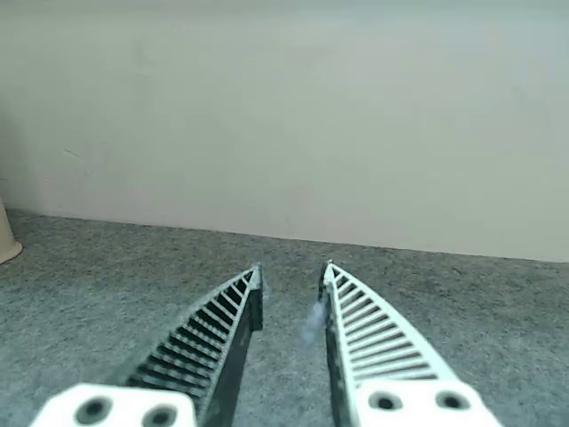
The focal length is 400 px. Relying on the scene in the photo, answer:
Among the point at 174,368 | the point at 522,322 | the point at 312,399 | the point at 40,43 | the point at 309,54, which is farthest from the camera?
the point at 40,43

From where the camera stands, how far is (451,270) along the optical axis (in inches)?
13.54

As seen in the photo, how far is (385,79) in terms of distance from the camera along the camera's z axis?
322 mm

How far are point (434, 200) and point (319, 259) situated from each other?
11.4cm

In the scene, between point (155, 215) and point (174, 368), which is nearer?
point (174, 368)

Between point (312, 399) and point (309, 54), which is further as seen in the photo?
point (309, 54)

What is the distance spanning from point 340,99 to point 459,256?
0.582 ft

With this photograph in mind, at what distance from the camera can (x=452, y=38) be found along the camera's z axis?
0.301 metres

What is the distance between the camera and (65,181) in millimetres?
427

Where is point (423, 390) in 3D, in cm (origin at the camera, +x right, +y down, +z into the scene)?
(2.6, 3.3, 7.5)

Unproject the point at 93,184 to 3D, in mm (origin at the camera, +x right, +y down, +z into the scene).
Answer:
(-200, -31, 422)

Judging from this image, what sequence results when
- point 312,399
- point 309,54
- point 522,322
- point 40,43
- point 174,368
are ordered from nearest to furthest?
point 174,368 → point 312,399 → point 522,322 → point 309,54 → point 40,43

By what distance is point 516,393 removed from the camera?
0.229m

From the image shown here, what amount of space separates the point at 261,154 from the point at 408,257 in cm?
16.3

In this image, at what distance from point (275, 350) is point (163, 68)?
25.6 centimetres

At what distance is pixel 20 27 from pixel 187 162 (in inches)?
7.46

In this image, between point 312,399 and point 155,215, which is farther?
point 155,215

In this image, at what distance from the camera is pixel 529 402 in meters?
0.223

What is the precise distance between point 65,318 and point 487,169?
1.148 feet

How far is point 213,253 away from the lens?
0.373 m

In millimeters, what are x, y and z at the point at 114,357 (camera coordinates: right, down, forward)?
(-109, 92, 258)

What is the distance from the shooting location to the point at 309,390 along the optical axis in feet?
0.764

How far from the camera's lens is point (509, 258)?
360 mm
